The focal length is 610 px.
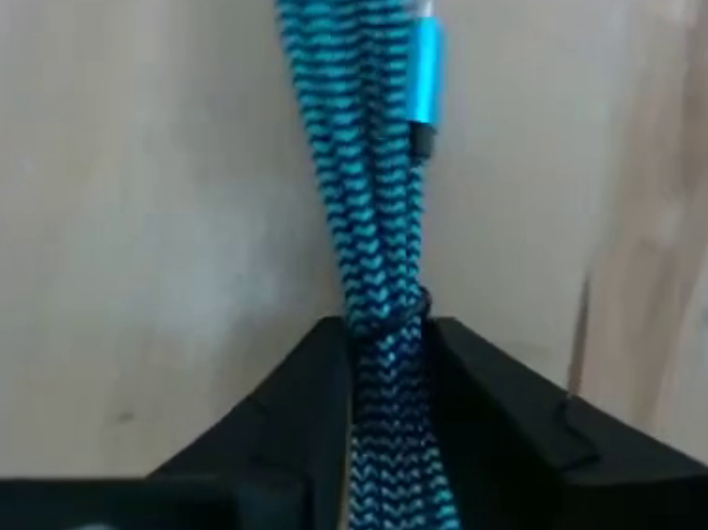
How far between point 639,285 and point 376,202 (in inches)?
2.02

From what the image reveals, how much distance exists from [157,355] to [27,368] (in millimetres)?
24

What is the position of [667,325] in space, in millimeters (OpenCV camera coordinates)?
(57, 11, 113)

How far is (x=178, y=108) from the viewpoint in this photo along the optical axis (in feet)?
0.36

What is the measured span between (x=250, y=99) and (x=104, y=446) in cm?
6.8

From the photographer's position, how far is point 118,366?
110 mm

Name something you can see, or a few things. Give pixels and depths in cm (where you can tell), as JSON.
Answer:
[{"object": "metallic blue plug", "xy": [429, 80], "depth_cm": 10.5}, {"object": "teal braided cable", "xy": [380, 195]}]

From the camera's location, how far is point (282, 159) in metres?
0.11

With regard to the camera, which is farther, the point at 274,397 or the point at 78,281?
the point at 78,281

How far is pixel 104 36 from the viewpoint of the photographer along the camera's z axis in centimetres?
11.0

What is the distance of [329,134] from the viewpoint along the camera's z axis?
4.03 inches

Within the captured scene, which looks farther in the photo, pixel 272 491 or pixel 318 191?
pixel 318 191

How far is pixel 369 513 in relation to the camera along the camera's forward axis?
101mm

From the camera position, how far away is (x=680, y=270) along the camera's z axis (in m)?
0.11

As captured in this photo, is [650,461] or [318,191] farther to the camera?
[318,191]

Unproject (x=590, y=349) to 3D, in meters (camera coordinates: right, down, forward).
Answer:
(0.043, 0.015, 0.113)

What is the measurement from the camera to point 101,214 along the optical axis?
4.33 inches
